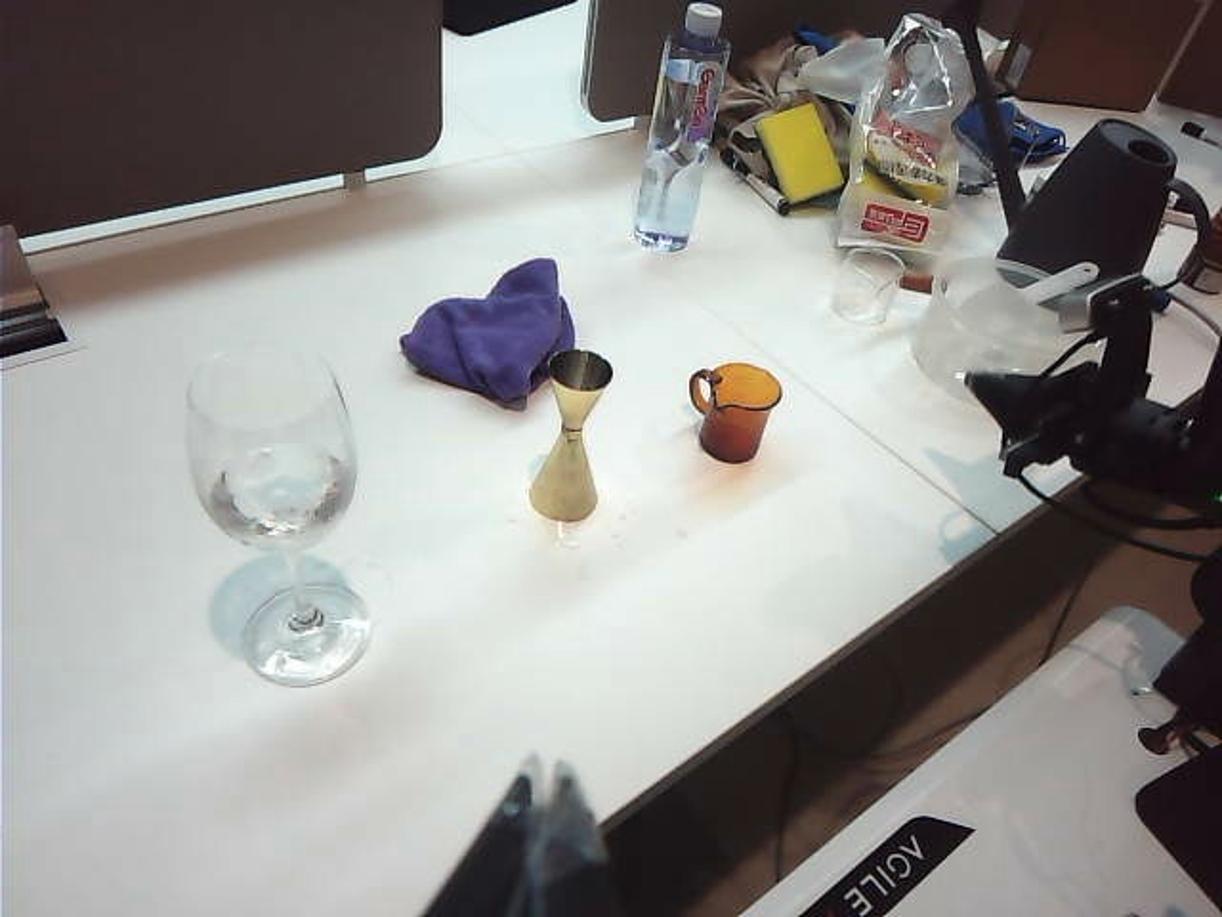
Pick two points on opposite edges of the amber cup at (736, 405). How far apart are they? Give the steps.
True size ≈ 7.9 cm
Opposite edges: (736, 363), (736, 461)
Apparent size = 461 − 363 = 98 px
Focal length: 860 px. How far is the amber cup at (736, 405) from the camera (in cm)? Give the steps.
Distance from the camera = focal length × true size ÷ apparent size = 860 × 7.9 ÷ 98 = 69.3 cm
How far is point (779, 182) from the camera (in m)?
1.02
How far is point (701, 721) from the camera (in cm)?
54.1
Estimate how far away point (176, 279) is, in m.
0.79
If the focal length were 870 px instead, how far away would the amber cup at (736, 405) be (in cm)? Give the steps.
Distance from the camera = focal length × true size ÷ apparent size = 870 × 7.9 ÷ 98 = 70.1 cm
